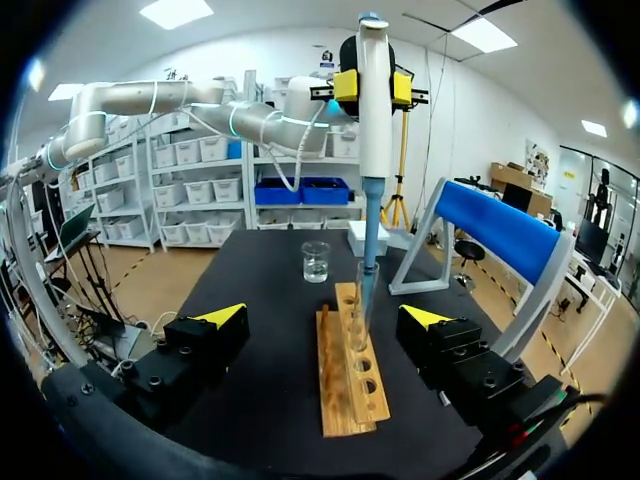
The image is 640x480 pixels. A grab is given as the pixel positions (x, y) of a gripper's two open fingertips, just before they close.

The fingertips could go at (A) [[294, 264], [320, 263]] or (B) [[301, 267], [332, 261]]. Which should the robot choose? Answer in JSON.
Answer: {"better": "B", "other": "finger_hits_object"}

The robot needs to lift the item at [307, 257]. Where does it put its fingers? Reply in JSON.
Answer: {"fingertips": [[300, 265], [331, 264]]}

